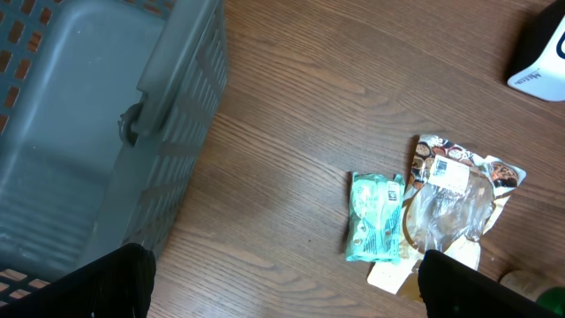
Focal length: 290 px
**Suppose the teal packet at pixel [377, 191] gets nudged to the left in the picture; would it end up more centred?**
yes

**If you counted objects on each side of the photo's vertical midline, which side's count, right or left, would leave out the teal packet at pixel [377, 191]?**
left

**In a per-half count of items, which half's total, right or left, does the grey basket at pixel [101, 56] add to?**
left

